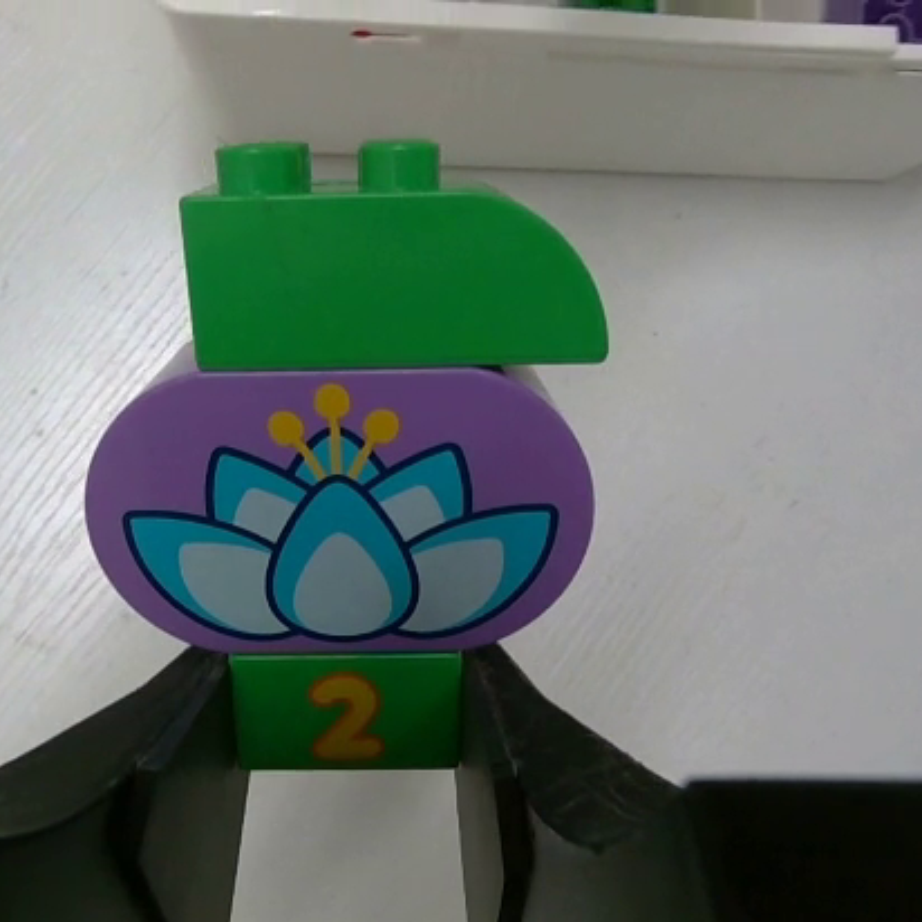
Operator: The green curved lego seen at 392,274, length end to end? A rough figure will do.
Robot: 2 in end to end.
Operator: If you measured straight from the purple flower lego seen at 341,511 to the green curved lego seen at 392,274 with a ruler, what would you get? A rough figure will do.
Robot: Roughly 1 in in a straight line.
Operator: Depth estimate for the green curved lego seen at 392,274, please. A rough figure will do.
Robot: Estimated at 4 in.
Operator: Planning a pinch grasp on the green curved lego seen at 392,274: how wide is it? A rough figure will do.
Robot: 1 in
